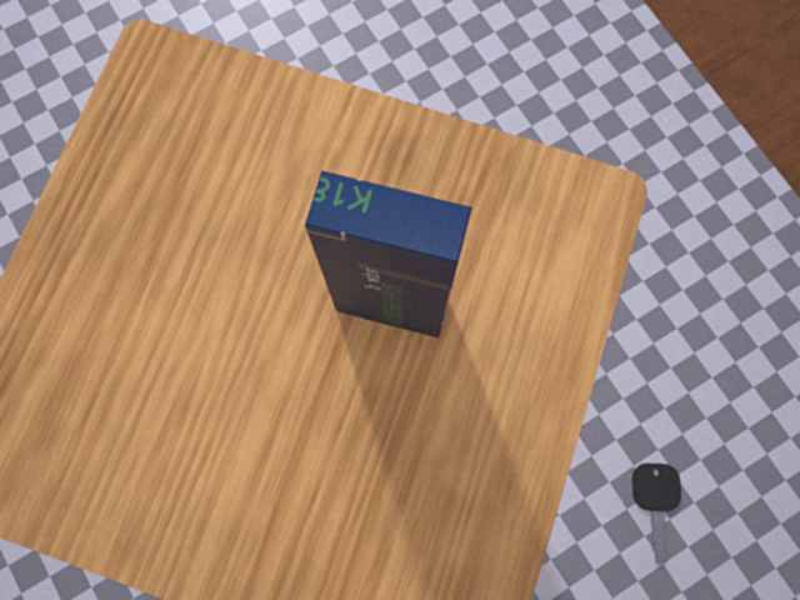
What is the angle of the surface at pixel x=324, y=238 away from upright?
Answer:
about 0°
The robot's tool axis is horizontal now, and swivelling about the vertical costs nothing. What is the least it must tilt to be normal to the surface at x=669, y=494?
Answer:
about 90°
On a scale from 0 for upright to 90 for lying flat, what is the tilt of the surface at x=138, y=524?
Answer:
about 90°
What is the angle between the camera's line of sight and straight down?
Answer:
about 14°
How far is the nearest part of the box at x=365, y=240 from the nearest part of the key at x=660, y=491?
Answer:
about 13.9 cm
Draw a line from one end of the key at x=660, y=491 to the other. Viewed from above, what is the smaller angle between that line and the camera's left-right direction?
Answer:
about 87°
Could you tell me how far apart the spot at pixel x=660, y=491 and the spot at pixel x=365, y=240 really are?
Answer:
about 25.1 cm
